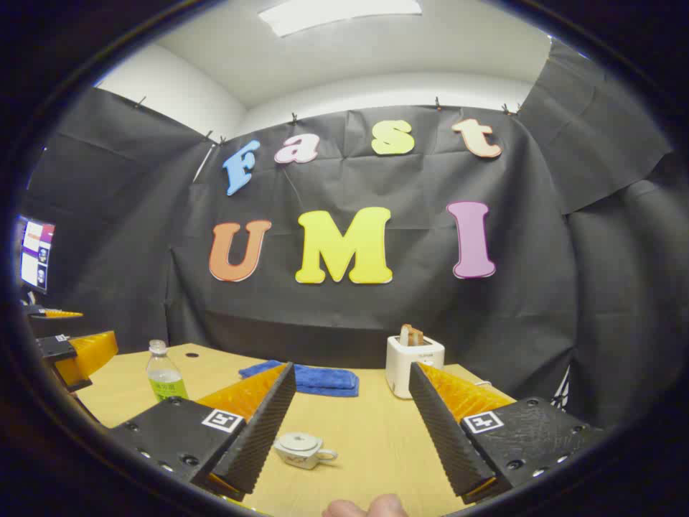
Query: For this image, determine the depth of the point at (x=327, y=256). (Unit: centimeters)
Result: about 82.2 cm
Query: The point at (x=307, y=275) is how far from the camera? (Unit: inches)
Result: about 32.2 in
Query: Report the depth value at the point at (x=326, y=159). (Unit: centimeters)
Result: about 96.7 cm
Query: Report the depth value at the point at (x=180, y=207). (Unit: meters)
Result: about 1.027 m
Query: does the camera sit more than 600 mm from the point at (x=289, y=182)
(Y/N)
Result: Y
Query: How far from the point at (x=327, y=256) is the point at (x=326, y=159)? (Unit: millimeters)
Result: about 539 mm
